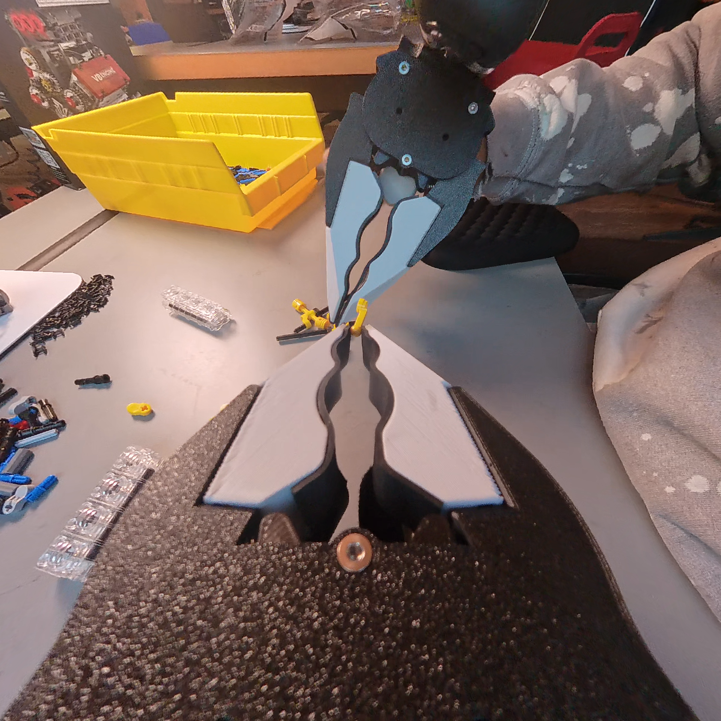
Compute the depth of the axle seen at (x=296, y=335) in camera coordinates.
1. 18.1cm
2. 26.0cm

2

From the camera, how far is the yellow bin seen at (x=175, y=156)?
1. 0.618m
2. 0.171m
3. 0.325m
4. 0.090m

3

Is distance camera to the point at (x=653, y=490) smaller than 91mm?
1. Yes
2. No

2

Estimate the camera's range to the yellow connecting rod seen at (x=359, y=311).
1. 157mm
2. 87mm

1

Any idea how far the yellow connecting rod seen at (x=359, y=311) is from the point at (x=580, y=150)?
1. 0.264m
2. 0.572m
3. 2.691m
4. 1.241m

1

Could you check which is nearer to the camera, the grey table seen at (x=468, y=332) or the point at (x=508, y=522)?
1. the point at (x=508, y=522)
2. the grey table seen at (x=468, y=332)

1

